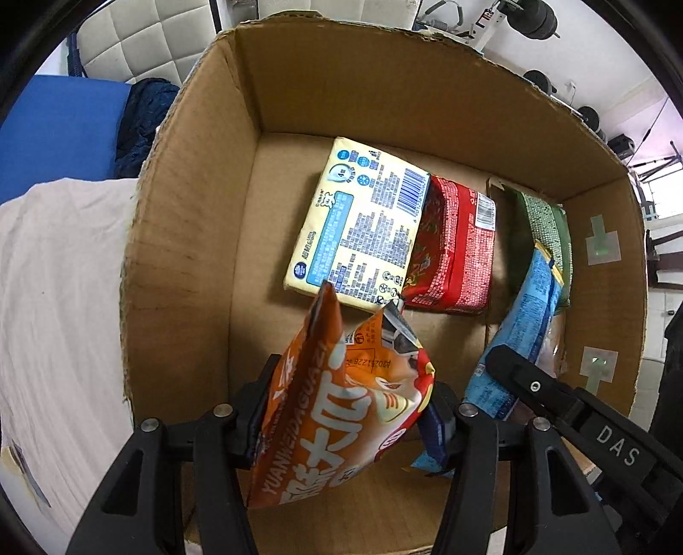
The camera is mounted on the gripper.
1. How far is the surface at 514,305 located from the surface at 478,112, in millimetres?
About 137 millimetres
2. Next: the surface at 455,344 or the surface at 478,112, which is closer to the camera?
The surface at 478,112
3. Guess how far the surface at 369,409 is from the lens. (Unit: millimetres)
About 67 millimetres
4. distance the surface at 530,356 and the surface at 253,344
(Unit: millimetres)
About 187 millimetres
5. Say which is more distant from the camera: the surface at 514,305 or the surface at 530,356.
The surface at 514,305
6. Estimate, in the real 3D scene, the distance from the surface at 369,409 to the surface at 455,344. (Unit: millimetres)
About 145 millimetres
